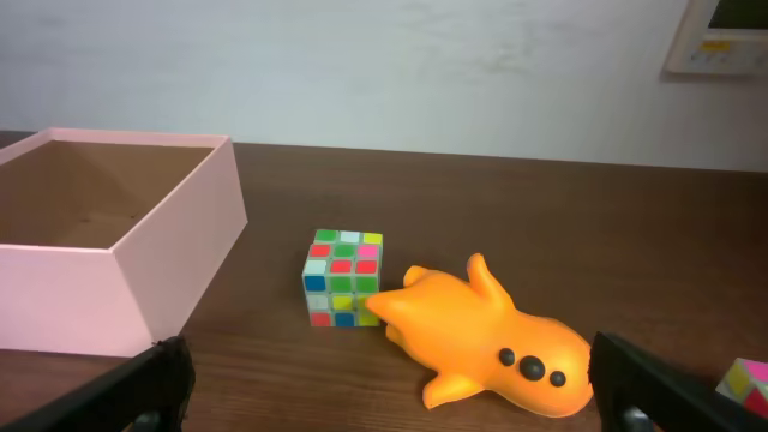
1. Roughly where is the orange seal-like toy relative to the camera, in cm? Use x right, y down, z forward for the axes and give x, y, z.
7.1, 8.3, 24.1
